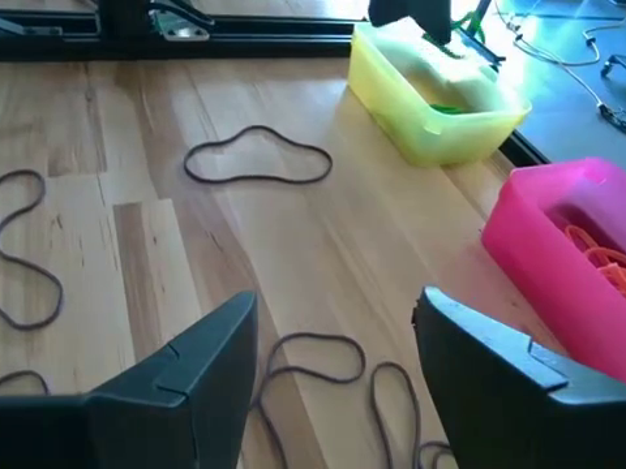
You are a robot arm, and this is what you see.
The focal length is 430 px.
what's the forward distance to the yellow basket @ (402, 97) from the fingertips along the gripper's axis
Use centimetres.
~33.9 cm
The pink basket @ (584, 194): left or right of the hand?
Right
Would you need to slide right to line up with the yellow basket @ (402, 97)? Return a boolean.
True
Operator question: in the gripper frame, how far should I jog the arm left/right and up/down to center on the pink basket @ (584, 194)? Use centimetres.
Right: 24.9 cm, down: 4.6 cm
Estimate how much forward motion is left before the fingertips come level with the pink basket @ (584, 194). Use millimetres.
~279 mm
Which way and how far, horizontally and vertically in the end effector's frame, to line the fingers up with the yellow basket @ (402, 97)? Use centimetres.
Right: 8.7 cm, up: 3.6 cm
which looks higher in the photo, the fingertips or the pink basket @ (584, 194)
The pink basket @ (584, 194)
